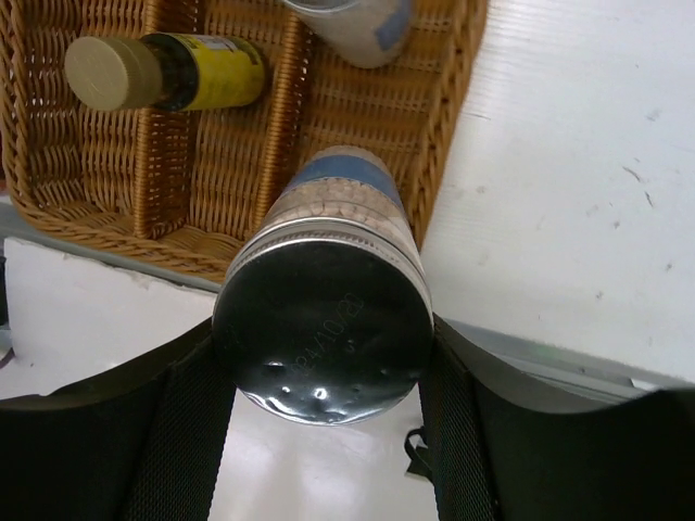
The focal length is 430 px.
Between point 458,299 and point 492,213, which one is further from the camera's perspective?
point 458,299

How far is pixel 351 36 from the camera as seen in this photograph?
0.202 m

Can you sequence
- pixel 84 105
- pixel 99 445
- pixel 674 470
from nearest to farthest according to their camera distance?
pixel 674 470 → pixel 99 445 → pixel 84 105

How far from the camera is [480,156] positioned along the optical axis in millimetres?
302

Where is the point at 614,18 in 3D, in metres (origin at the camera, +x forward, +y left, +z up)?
(0.265, -0.168, 0.156)

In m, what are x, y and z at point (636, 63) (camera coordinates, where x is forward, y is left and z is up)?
(0.270, -0.186, 0.131)

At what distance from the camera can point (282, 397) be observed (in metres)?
0.115

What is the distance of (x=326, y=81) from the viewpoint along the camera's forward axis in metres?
0.297

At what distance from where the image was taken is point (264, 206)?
0.271 m

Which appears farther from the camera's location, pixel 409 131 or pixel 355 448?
pixel 355 448

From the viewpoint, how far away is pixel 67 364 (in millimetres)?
415

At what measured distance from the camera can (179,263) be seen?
0.973ft

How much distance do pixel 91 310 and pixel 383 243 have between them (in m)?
0.377

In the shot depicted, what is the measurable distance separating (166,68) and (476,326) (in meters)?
0.276

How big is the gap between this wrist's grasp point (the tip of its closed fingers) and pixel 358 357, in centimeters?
4.1

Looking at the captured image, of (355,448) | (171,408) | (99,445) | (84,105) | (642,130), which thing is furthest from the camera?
(355,448)

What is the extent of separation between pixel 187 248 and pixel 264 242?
0.222m

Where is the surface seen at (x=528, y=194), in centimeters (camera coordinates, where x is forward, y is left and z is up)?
(30.5, -13.0, 5.2)

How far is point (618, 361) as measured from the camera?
0.333 meters

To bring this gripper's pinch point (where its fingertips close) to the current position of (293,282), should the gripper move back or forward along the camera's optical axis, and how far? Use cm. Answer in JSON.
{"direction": "back", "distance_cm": 4.5}

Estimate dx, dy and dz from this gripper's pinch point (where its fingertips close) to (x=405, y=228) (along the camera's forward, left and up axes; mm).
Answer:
(-4, -26, 30)

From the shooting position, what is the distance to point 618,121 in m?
0.282

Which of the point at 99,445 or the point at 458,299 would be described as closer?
the point at 99,445

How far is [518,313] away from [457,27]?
0.690 ft

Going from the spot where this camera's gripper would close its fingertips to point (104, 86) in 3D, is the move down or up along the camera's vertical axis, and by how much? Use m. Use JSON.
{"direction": "up", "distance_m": 0.089}

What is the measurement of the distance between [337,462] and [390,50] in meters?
0.350

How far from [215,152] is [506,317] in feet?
0.857
